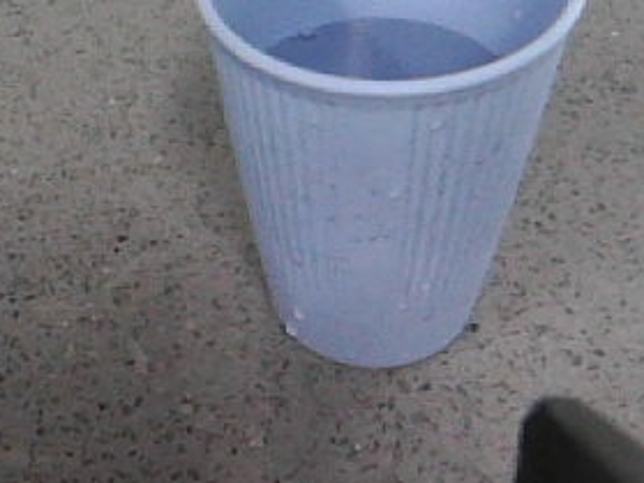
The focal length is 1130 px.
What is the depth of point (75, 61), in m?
0.404
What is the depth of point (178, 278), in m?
0.325
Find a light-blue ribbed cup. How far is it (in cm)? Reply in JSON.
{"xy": [384, 135], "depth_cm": 22.2}
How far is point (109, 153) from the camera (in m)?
0.366
